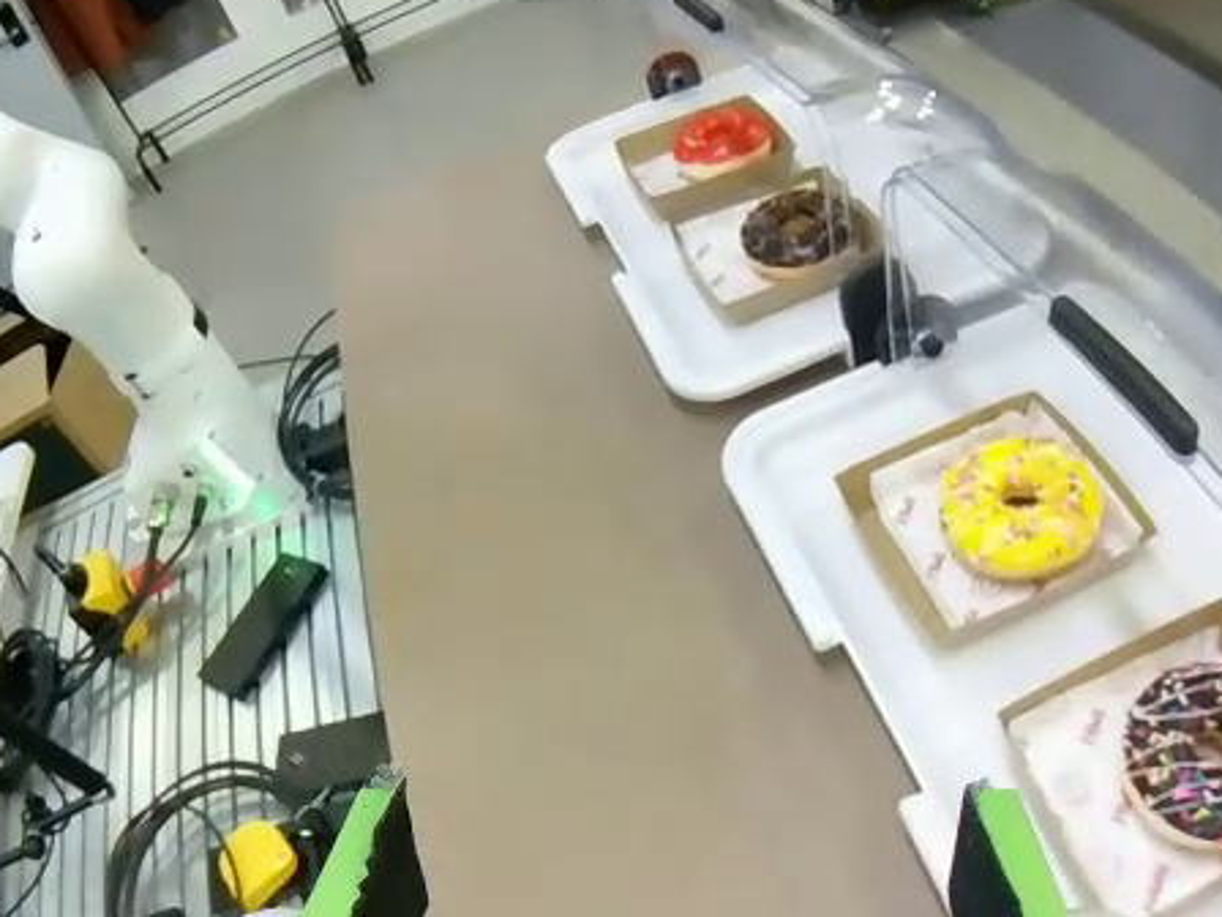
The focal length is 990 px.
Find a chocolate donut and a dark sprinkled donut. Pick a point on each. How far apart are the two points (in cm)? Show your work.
Chocolate donut: at (1215, 743), depth ~ 39.8 cm
Dark sprinkled donut: at (797, 230), depth ~ 74.2 cm
Offset across the image ~ 36.1 cm
Depth offset = 74.2 - 39.8 = 34.4 cm
Total distance = sqrt(offset across the image**2 + depth offset**2) = sqrt(36.1**2 + 34.4**2) = 49.9 cm
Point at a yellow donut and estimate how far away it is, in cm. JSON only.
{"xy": [1021, 506], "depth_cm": 54.3}
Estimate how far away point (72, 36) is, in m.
3.280
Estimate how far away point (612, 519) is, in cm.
65.1
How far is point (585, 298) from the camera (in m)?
0.811
